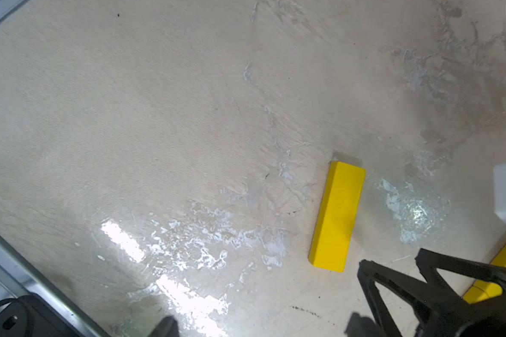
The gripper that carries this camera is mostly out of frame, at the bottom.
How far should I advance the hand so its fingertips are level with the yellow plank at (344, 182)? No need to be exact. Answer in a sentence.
The along-axis distance from the fingertips to the yellow plank at (344, 182) works out to 16 centimeters.
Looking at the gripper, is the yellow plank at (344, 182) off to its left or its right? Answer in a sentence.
To grasp the yellow plank at (344, 182), the jaws have to slide right.
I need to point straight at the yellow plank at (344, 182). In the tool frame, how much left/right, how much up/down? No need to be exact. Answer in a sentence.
To center the yellow plank at (344, 182) on the tool axis, the gripper moves 6 centimeters right and 4 centimeters down.
